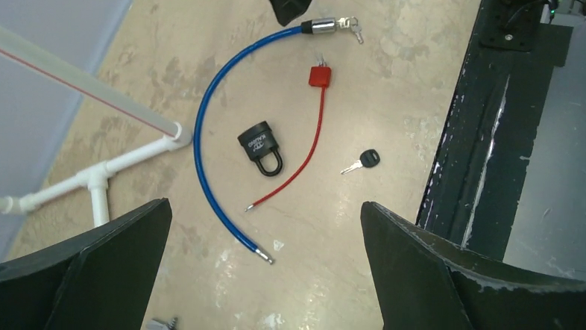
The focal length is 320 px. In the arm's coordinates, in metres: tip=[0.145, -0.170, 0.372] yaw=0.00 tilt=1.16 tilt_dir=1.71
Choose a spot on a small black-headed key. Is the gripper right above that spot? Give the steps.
Small black-headed key: pixel (370, 157)
Where the gripper would land: (344, 238)
Gap right in the image ≈ 0.046 m
Gap up in the image ≈ 0.120 m
Image right, in the arm's axes = (cos(yaw), sin(yaw)) = (cos(0.00), sin(0.00)) = (1.000, 0.000)
Image up, in the arm's axes = (-sin(yaw), cos(yaw)) = (0.000, 1.000)
Move = gap right × image right + gap up × image up = 0.046 × (1.000, 0.000) + 0.120 × (0.000, 1.000) = (0.046, 0.120) m
New position = tip + move = (0.145, -0.170) + (0.046, 0.120) = (0.191, -0.050) m
Distance to move = √(0.046² + 0.120²) = 0.129 m
Lined up (within 0.02 m)? 0.129 ≥ 0.02, so no
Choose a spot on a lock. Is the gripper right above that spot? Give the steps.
Lock: pixel (257, 141)
Where the gripper would land: (344, 238)
Gap right in the image ≈ -0.129 m
Gap up in the image ≈ 0.153 m
Image right, in the arm's axes = (cos(yaw), sin(yaw)) = (cos(0.00), sin(0.00)) = (1.000, 0.000)
Image up, in the arm's axes = (-sin(yaw), cos(yaw)) = (0.000, 1.000)
Move = gap right × image right + gap up × image up = -0.129 × (1.000, 0.000) + 0.153 × (0.000, 1.000) = (-0.129, 0.153) m
New position = tip + move = (0.145, -0.170) + (-0.129, 0.153) = (0.016, -0.017) m
Distance to move = √((-0.129)² + 0.153²) = 0.200 m
Lined up (within 0.02 m)? 0.200 ≥ 0.02, so no
